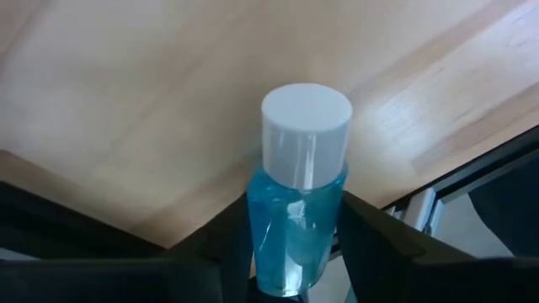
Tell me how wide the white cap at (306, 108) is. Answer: 22 mm.
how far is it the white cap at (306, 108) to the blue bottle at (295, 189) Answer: 23 mm.
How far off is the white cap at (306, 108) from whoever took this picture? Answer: 69 mm.
